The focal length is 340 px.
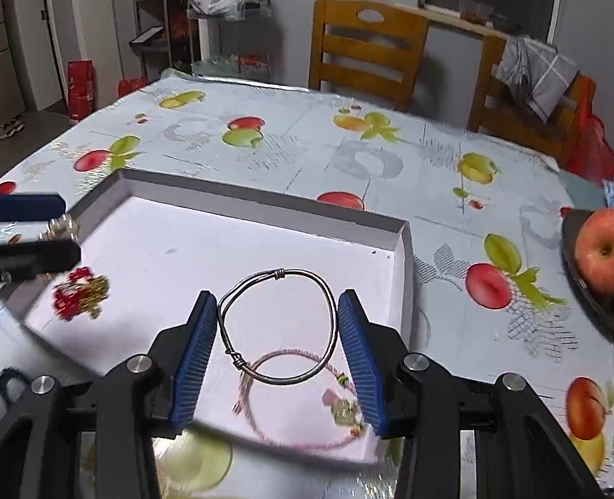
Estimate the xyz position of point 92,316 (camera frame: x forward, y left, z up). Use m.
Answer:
(0.221, 0.166, -0.057)

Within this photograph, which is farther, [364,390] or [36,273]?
[36,273]

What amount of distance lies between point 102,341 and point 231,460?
0.418 ft

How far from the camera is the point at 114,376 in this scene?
0.227 feet

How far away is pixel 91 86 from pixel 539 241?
2.515 metres

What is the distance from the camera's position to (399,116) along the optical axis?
509mm

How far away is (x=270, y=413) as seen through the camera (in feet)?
0.631

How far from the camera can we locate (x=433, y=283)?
0.278 meters

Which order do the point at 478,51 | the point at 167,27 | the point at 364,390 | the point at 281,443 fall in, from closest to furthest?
1. the point at 364,390
2. the point at 281,443
3. the point at 478,51
4. the point at 167,27

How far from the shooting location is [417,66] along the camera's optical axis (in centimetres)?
93.3

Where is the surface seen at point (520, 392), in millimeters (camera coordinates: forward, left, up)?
(67, -55, -37)

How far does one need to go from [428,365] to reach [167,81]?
0.697m

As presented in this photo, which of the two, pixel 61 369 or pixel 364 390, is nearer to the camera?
pixel 364 390

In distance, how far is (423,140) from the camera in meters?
0.460

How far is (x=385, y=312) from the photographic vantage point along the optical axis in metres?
0.251

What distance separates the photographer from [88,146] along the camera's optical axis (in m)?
0.400

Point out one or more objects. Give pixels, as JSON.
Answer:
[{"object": "silver wire bangle", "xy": [278, 330]}, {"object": "fruit plate", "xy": [605, 298]}]

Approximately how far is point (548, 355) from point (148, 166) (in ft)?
1.559
